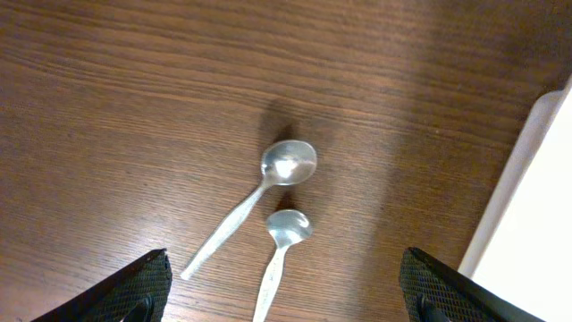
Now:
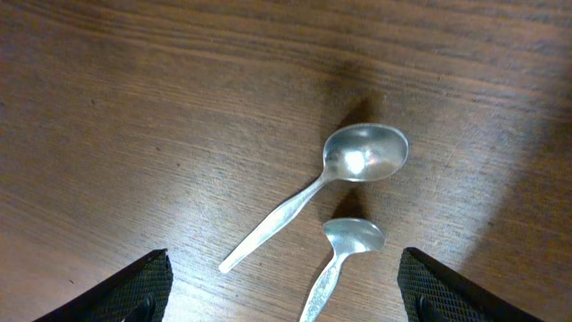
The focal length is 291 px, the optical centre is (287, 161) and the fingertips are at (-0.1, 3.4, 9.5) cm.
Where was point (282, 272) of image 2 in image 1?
[237, 271]
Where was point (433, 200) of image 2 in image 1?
[342, 195]
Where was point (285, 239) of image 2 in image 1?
[237, 240]
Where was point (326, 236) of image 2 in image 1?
[269, 232]
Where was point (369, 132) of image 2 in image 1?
[291, 147]
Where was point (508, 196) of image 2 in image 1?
[389, 186]
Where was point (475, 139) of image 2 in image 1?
[361, 149]
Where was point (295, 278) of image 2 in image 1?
[247, 275]
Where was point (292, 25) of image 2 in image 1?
[235, 76]
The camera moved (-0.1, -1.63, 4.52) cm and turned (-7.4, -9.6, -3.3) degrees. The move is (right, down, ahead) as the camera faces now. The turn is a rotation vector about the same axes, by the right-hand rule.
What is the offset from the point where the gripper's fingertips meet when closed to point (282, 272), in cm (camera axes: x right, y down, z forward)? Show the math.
Match in image 1: (237, 271)
Lens distortion: small
Without the rotation = (237, 271) rotated by (7.4, 9.6, 3.3) degrees = (282, 227)
Parallax in y = 227 - 272 = -45 px
Pixels from centre = 227 - 161 = 66 px
Depth = (focal length × move down - pixels from centre × move ahead) / parallax = (291 × (-1.63) - 66 × 4.52) / (-45) = (-474.33 - 298.32) / (-45) = -772.65 / (-45) = 17.2 cm
Right of the camera = (x - centre x) × depth / focal length = (282 - 287) × 17.2 / 291 = -0.3 cm
Down from the camera = (y - centre y) × depth / focal length = (272 - 161) × 17.2 / 291 = 6.6 cm
From the fingertips = (right, down, depth) - fingertips = (-0.3, 6.6, 17.2) - (-0.1, 3.4, 9.5) = (-0.2, 3.2, 7.7) cm
Would closing now pinch that exact spot? no
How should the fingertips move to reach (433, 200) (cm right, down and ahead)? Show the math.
Match in image 1: (342, 195)
Lens distortion: small
Without the rotation = (342, 195) rotated by (7.4, 9.6, 3.3) degrees = (393, 163)
Parallax in x = 393 - 433 = -40 px
Pixels from centre = 393 - 287 = 106 px
Depth = (focal length × move right - pixels from centre × move ahead) / parallax = (291 × (-0.1) - 106 × 4.52) / (-40) = (-29.1 - 479.12) / (-40) = -508.22 / (-40) = 12.7 cm
Right of the camera = (x - centre x) × depth / focal length = (433 - 287) × 12.7 / 291 = 6.4 cm
Down from the camera = (y - centre y) × depth / focal length = (200 - 161) × 12.7 / 291 = 1.7 cm
From the fingertips = (right, down, depth) - fingertips = (6.4, 1.7, 12.7) - (-0.1, 3.4, 9.5) = (6.5, -1.7, 3.2) cm
Would closing now pinch that exact spot? no
